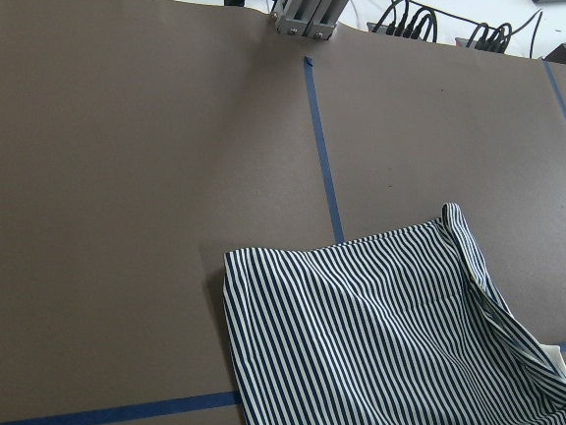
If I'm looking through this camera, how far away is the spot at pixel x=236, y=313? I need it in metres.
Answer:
roughly 0.377 m
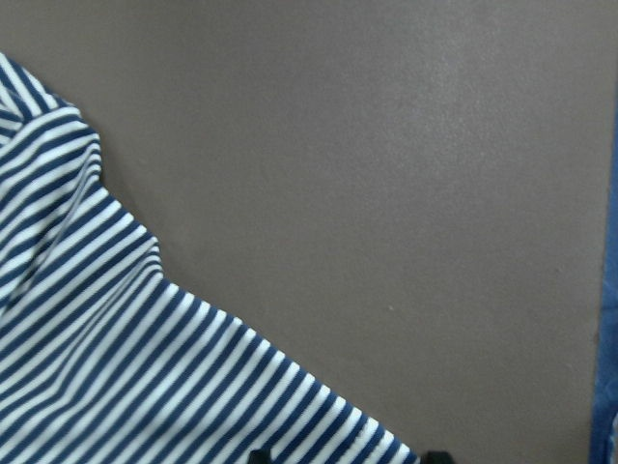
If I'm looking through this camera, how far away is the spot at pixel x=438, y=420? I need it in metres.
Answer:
roughly 0.151 m
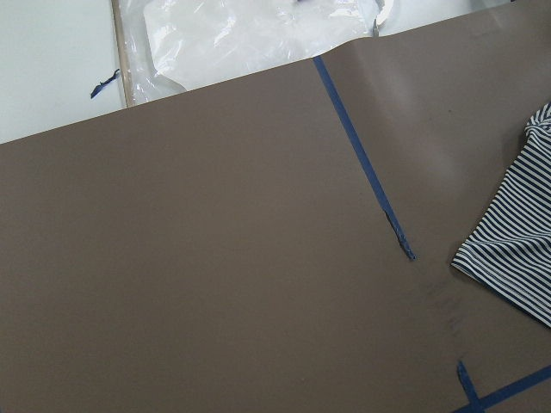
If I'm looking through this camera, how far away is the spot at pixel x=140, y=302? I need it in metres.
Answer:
roughly 0.378 m
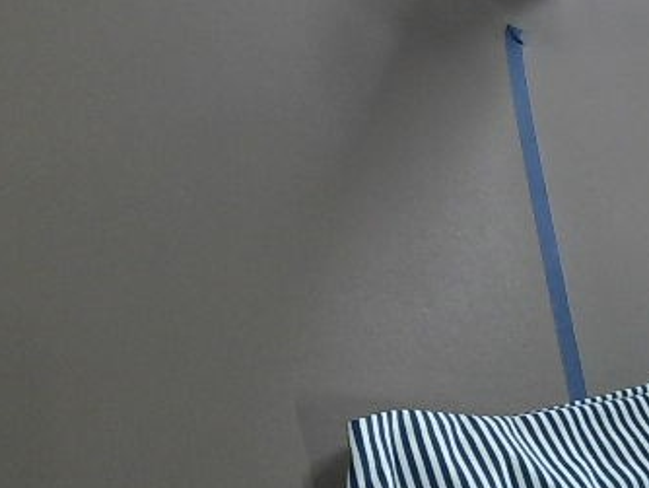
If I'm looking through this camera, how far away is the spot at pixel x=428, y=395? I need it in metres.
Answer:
roughly 0.405 m
